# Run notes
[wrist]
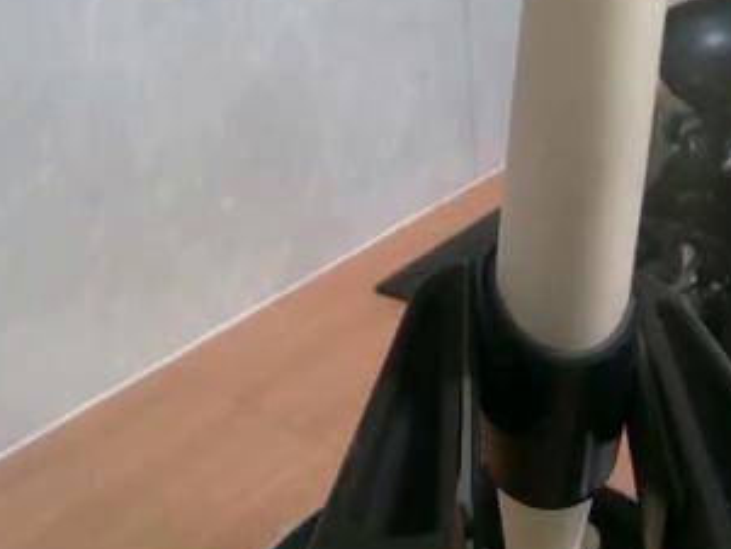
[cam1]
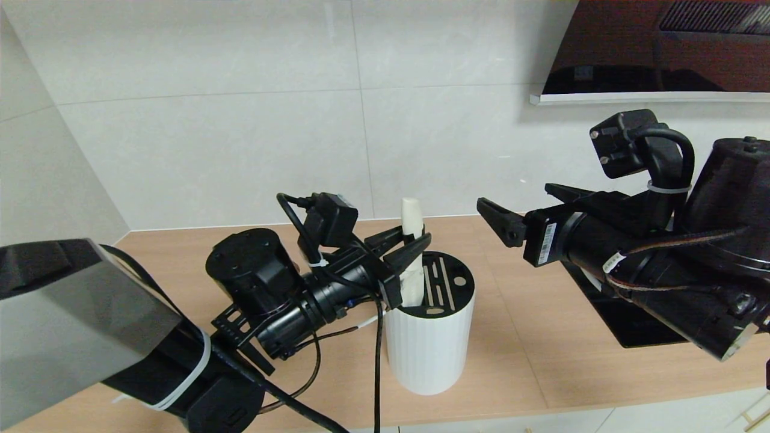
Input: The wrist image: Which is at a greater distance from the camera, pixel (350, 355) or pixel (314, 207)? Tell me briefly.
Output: Pixel (314, 207) is the farther one.
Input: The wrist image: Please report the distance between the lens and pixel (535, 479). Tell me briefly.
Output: Close to 108 millimeters.
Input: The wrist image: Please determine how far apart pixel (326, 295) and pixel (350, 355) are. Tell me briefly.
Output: About 120 millimeters apart.
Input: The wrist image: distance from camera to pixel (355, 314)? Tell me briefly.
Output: The camera is 764 millimeters from pixel (355, 314).
